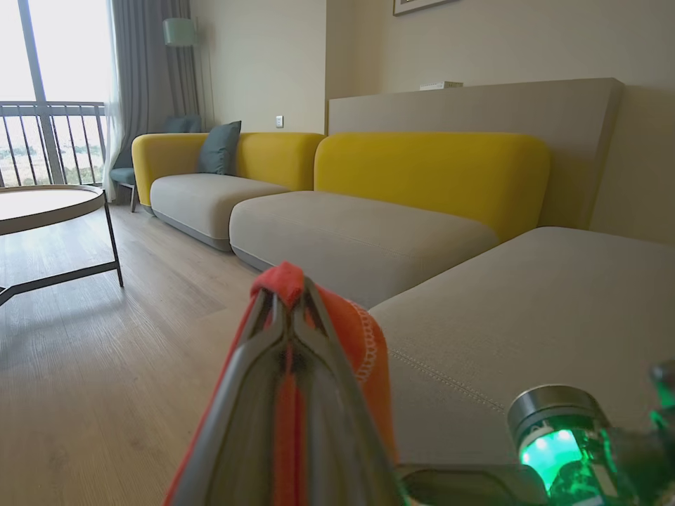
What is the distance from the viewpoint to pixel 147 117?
3.000 m

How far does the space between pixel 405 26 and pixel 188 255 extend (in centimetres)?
181.4

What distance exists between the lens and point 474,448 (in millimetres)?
499

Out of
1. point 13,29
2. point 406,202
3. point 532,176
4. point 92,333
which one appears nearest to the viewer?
point 92,333

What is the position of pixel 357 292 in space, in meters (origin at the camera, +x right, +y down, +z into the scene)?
(0.063, 0.133, 1.174)

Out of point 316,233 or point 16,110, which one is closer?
point 316,233

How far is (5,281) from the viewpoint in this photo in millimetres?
1449

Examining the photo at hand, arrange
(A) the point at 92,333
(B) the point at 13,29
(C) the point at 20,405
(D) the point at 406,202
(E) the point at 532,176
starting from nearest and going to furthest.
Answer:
(C) the point at 20,405 < (A) the point at 92,333 < (E) the point at 532,176 < (D) the point at 406,202 < (B) the point at 13,29

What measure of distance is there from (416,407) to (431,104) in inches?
60.84

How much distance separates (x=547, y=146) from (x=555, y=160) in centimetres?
6.3

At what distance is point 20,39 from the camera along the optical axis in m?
2.316

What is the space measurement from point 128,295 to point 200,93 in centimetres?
261.7

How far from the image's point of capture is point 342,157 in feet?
5.901

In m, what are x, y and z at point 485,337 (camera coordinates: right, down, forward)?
(0.229, 0.132, 0.565)

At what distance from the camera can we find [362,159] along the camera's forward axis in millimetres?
1711

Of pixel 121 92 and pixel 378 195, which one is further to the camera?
pixel 121 92

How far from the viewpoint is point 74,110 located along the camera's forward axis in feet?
8.932

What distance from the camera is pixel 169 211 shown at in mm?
2197

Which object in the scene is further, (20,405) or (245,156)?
(245,156)

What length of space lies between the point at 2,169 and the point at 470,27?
3.553 metres

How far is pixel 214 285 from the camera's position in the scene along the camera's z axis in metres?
1.526

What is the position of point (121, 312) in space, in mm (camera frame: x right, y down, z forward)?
(-859, 238, 1278)

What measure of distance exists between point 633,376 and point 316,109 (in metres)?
2.169
